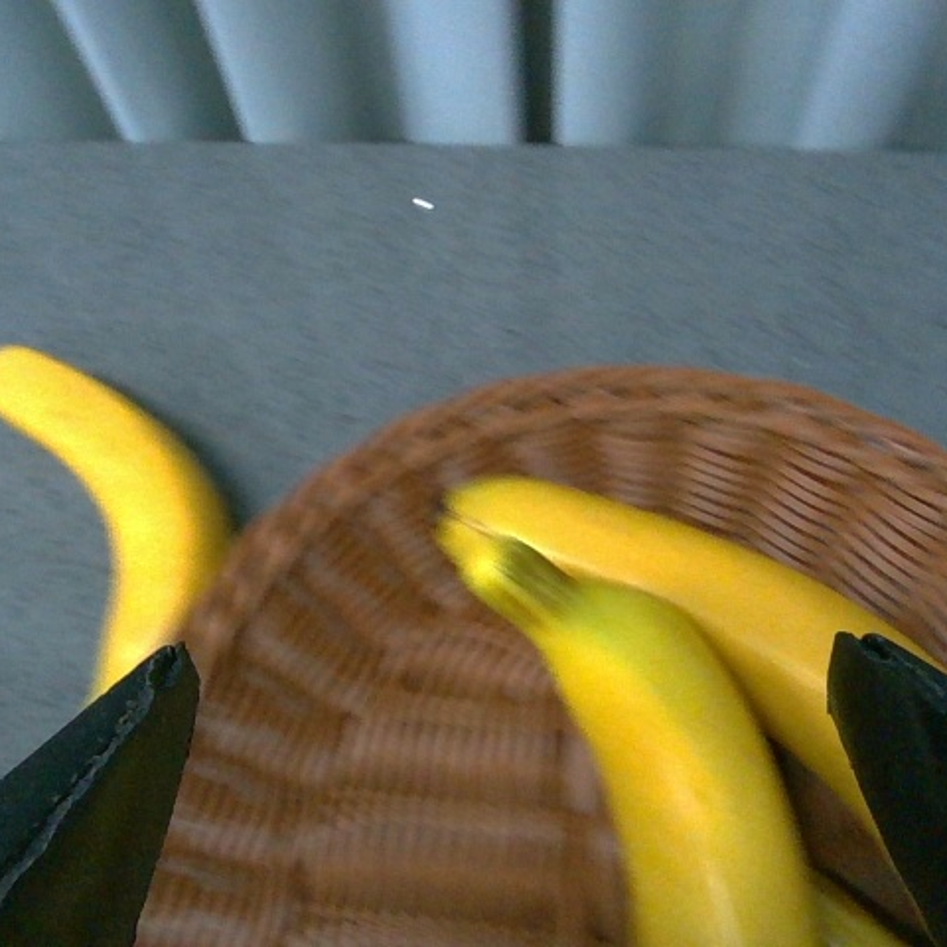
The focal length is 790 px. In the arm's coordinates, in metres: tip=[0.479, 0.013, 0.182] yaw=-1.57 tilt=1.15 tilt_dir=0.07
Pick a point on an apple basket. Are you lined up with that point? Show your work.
Apple basket: pixel (389, 788)
Where the gripper would land if lowered vertically: (523, 866)
Error right in the image ≈ -0.038 m
Error up in the image ≈ 0.022 m
Image right, in the arm's axes = (cos(yaw), sin(yaw)) = (cos(-1.57), sin(-1.57)) = (0.001, -1.000)
Image up, in the arm's axes = (-sin(yaw), cos(yaw)) = (1.000, 0.001)
Move = error right · image right + error up · image up = -0.038 · (0.001, -1.000) + 0.022 · (1.000, 0.001) = (0.022, 0.038) m
Target = tip + move = (0.479, 0.013) + (0.022, 0.038) = (0.501, 0.051) m
Distance to move = √(0.022² + 0.038²) = 0.044 m
Lined up (within 0.02 m)? 0.044 ≥ 0.02, so no
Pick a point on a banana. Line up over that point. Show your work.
Banana: pixel (160, 508)
Where the gripper would land if lowered vertically: (523, 866)
Error right in the image ≈ -0.115 m
Error up in the image ≈ 0.108 m
Image right, in the arm's axes = (cos(yaw), sin(yaw)) = (cos(-1.57), sin(-1.57)) = (0.001, -1.000)
Image up, in the arm's axes = (-sin(yaw), cos(yaw)) = (1.000, 0.001)
Move = error right · image right + error up · image up = -0.115 · (0.001, -1.000) + 0.108 · (1.000, 0.001) = (0.108, 0.115) m
Target = tip + move = (0.479, 0.013) + (0.108, 0.115) = (0.587, 0.128) m
Distance to move = √(0.108² + 0.115²) = 0.158 m
Already lined up (within 0.02 m)? 0.158 ≥ 0.02, so no
